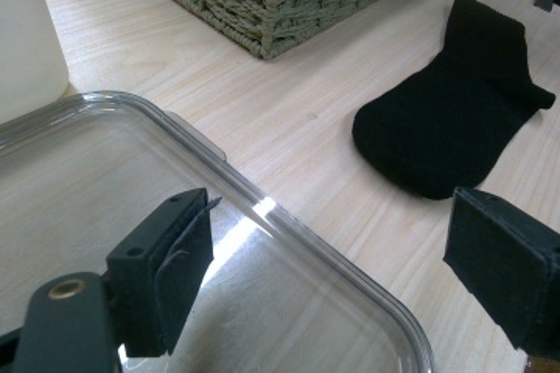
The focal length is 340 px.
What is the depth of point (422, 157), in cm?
19.2
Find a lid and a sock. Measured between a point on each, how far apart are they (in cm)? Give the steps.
Lid: pixel (75, 168), depth: about 14.9 cm
Sock: pixel (433, 131), depth: about 20.9 cm
Offset across the image: about 18.5 cm
Depth offset = 20.9 - 14.9 = 6.0 cm
Total distance = sqrt(offset across the image^2 + depth offset^2) = sqrt(18.5^2 + 6.0^2) = 19.4 cm
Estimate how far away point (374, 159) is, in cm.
18.8
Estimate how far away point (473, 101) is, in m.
0.237
